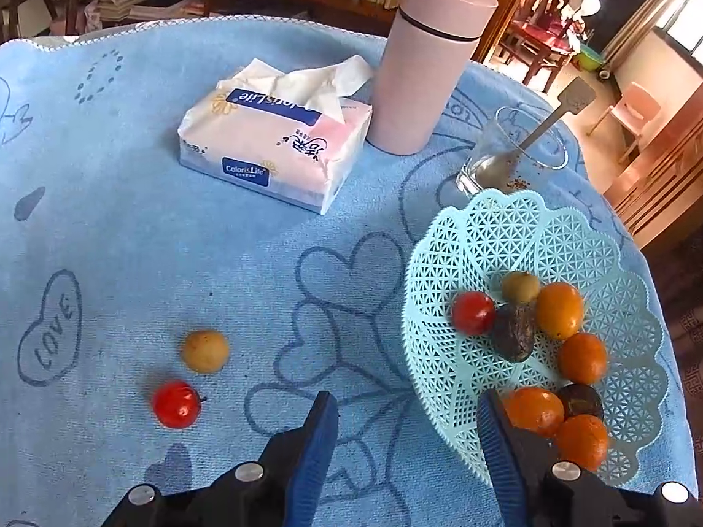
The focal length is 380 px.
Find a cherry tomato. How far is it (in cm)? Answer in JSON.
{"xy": [177, 400], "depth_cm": 16.7}
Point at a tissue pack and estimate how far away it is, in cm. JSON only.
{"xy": [248, 134], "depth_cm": 21.8}
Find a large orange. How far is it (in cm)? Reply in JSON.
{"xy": [579, 439], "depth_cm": 19.7}
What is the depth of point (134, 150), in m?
0.230
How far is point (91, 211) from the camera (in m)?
0.200
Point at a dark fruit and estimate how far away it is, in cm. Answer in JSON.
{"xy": [514, 326], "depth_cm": 23.5}
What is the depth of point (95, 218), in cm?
20.0
